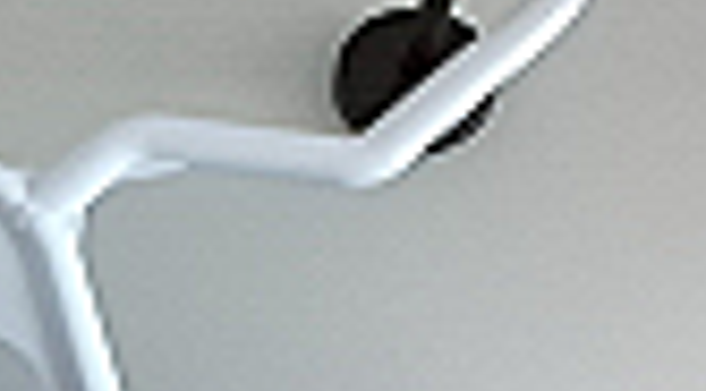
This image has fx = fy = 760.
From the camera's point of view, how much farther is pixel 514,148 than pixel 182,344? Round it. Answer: 4 cm
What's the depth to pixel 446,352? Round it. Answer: 23 cm
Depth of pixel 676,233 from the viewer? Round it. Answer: 25 cm
